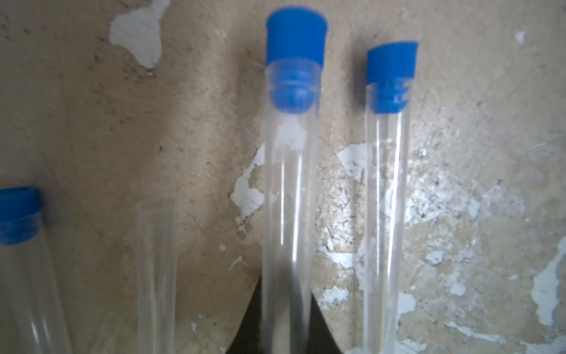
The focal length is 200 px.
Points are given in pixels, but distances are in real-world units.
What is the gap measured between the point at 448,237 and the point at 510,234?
2.8cm

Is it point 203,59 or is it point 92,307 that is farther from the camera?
point 92,307

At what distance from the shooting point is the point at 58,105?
0.082m

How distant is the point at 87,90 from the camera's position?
81 mm

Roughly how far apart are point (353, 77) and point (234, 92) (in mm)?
48

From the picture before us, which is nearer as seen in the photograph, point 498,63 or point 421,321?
point 498,63

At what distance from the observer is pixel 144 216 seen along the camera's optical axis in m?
0.091

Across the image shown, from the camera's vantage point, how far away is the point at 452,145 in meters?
0.084

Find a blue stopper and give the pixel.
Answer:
(295, 46)

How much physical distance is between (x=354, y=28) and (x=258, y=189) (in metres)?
0.071

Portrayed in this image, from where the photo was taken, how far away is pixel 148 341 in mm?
105

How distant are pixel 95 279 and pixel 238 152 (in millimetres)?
94

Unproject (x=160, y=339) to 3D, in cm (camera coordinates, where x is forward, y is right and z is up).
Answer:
(10.4, -6.4, -8.1)

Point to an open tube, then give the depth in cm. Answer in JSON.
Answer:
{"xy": [155, 270], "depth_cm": 9.6}

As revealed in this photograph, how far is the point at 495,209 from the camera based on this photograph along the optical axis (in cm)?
9.0

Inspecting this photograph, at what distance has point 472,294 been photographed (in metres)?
0.098

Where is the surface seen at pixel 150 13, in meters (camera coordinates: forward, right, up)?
(0.075, -0.050, 0.057)

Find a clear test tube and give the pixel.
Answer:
(287, 198)

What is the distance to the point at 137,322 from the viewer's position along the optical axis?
0.102 metres
